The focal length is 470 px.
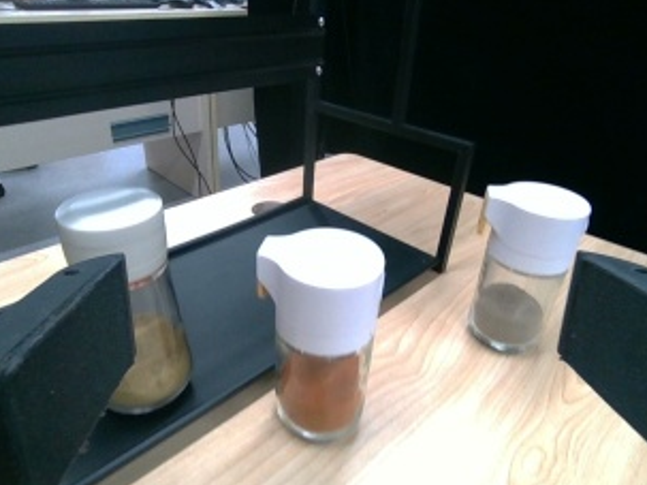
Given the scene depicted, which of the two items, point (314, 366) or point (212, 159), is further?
point (212, 159)

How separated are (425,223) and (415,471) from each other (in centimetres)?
32.7

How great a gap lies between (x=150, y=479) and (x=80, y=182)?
231.6 centimetres

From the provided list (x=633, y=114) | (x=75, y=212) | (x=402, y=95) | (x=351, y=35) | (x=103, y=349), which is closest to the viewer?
(x=103, y=349)

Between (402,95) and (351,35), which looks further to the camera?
(351,35)

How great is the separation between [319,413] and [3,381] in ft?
0.74

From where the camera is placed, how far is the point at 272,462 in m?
0.27

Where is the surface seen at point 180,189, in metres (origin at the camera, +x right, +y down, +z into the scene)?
(-0.684, -0.255, 2.180)

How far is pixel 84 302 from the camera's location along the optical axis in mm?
73

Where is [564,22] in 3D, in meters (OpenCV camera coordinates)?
(0.397, -0.364, 0.789)

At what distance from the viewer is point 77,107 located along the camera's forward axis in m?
0.33

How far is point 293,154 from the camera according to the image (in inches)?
65.60

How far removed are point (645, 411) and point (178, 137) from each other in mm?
2091

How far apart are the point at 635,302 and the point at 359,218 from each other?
471 mm

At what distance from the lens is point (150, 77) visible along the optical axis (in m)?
0.36

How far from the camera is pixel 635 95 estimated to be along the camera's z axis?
2.424 feet

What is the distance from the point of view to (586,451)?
29.6 cm

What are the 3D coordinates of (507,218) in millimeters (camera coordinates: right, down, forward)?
(123, -16, 319)

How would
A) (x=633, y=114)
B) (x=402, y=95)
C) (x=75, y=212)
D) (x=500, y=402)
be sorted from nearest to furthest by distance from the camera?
(x=75, y=212), (x=500, y=402), (x=402, y=95), (x=633, y=114)

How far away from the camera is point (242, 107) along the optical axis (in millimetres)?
1694

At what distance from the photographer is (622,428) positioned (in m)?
0.32

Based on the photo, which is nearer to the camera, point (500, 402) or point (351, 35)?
point (500, 402)

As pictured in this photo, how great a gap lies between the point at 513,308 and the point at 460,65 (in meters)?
0.77
